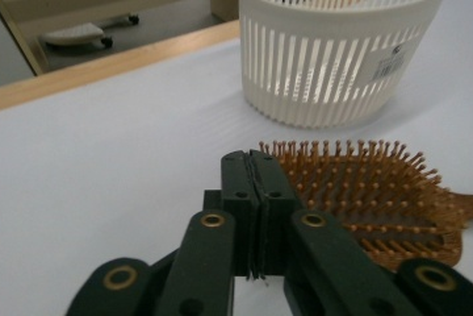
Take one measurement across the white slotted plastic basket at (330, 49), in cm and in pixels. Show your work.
Real size ≈ 13.1 cm
Edges: (242, 63), (407, 63)
Size in the image = 407 − 242 = 165 px
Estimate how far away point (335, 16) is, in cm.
17.3
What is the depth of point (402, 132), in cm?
24.1
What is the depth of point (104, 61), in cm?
39.6
